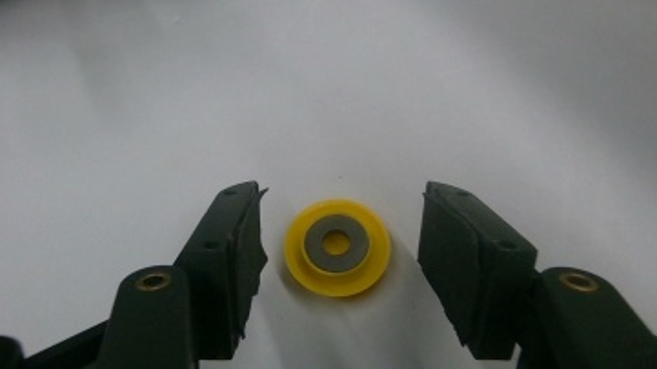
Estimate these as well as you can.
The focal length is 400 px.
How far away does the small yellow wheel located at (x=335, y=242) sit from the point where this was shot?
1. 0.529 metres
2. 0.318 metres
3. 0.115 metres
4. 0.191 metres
3.

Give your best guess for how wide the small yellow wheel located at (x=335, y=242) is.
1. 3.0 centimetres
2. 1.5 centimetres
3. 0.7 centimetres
1.

